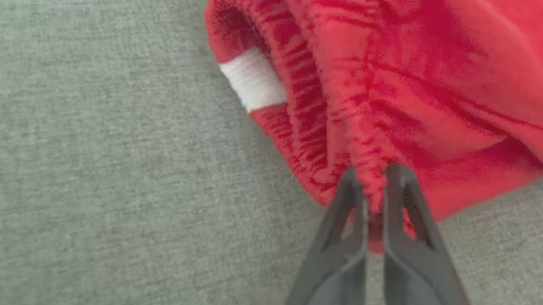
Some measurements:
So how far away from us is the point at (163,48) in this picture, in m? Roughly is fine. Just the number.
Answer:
0.14
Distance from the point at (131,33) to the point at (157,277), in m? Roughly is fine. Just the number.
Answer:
0.07
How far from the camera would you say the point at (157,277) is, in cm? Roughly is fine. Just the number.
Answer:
12
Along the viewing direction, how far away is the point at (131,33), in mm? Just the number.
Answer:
145
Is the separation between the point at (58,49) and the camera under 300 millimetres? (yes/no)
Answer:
Yes
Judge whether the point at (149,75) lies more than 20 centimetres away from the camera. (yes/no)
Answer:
No
